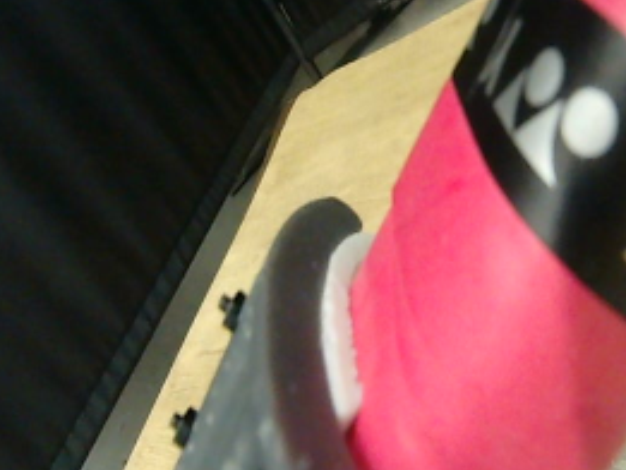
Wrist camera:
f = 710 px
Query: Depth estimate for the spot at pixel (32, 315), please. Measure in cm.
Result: That's 44.7 centimetres.
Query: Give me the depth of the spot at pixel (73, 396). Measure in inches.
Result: It's about 18.3 inches away.
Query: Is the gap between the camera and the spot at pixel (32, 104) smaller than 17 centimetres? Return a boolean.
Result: false
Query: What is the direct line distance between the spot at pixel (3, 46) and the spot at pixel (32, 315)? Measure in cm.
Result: approx 16.4 centimetres
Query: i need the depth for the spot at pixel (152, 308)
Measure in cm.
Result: That's 49.9 centimetres.
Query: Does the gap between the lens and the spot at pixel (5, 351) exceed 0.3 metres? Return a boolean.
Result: true
